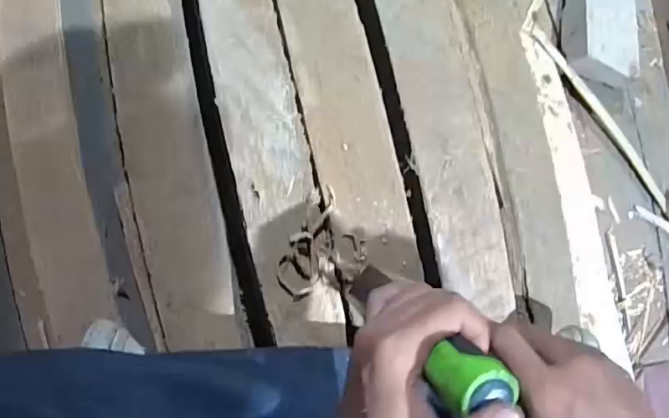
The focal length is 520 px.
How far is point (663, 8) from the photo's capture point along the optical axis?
2.211 feet

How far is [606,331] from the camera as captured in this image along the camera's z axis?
615 mm

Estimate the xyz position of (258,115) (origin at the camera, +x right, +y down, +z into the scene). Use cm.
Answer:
(-6.7, -8.5, 45.8)

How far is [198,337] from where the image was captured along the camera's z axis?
43.6cm

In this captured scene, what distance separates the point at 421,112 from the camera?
0.476m

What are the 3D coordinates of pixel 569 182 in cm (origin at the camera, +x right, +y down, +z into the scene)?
(29.1, -4.3, 60.0)

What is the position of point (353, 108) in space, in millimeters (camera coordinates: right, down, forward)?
(16, -91, 465)

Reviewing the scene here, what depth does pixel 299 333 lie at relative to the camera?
453 millimetres

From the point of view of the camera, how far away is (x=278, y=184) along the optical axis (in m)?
0.458

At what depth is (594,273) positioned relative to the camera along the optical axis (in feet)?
1.981

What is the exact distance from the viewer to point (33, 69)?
1.370ft

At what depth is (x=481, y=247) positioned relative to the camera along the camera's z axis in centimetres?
48.0
